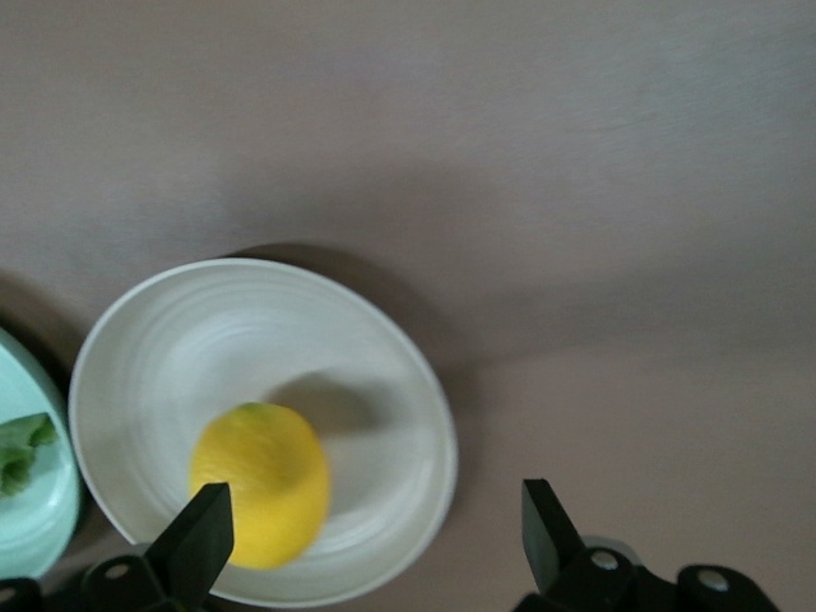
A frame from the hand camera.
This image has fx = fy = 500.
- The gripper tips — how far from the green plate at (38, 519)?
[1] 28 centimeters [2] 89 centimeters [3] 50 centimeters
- 1
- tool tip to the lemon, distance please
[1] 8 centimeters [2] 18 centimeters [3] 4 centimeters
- 1
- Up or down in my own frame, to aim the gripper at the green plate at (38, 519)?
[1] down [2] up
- 1
